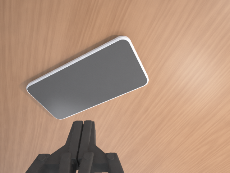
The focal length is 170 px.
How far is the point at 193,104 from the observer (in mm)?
256

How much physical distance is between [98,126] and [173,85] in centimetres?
13.9

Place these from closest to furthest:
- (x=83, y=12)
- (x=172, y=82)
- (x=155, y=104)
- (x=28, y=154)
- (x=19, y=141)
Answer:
1. (x=83, y=12)
2. (x=172, y=82)
3. (x=155, y=104)
4. (x=19, y=141)
5. (x=28, y=154)

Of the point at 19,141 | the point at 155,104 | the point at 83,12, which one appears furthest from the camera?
the point at 19,141

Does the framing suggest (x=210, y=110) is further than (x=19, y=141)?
No

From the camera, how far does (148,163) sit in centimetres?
35.4

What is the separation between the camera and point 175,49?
0.665 ft

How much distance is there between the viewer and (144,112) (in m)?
0.27

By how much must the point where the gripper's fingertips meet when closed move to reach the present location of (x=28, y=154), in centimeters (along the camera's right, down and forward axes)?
(-14.7, 10.1, 19.4)

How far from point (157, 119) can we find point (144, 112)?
0.03 m

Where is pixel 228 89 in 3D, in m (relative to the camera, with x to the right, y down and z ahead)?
(0.161, 0.004, 0.239)

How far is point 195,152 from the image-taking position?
0.33 meters

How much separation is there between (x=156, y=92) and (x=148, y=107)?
0.100 ft

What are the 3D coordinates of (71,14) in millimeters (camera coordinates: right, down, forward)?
(-46, -76, 178)

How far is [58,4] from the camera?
17.2cm

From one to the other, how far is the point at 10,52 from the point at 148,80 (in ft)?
0.58

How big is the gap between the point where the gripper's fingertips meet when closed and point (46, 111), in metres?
0.15

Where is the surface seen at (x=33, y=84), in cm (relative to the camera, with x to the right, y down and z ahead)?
(-10.8, -0.3, 22.1)

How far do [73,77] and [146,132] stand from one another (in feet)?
0.53

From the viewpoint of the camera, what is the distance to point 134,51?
19.5 centimetres

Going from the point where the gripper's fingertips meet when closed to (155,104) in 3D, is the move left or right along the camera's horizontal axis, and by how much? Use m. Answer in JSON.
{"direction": "right", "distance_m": 0.086}

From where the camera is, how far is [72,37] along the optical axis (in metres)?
0.19

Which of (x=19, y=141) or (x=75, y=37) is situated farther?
(x=19, y=141)

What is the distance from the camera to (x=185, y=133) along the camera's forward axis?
0.970ft

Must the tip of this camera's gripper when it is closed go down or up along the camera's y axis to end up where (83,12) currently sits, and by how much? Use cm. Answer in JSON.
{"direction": "up", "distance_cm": 11.0}

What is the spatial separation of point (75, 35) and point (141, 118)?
6.43 inches
